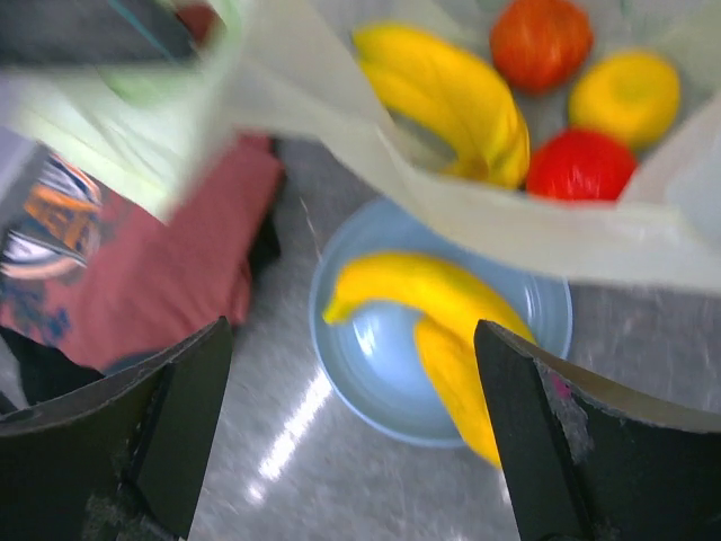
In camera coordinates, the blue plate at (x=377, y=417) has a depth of 0.337 metres.
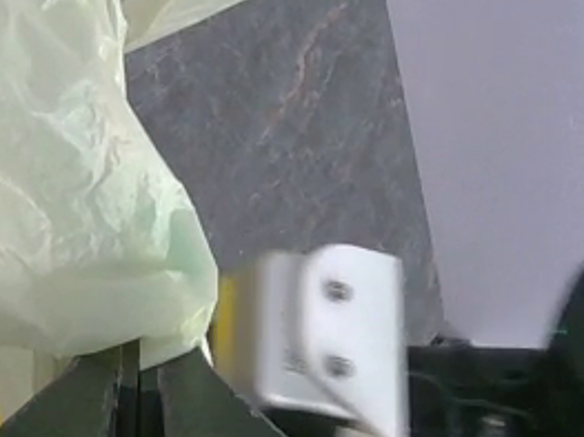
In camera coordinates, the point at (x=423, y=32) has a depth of 0.858 metres.
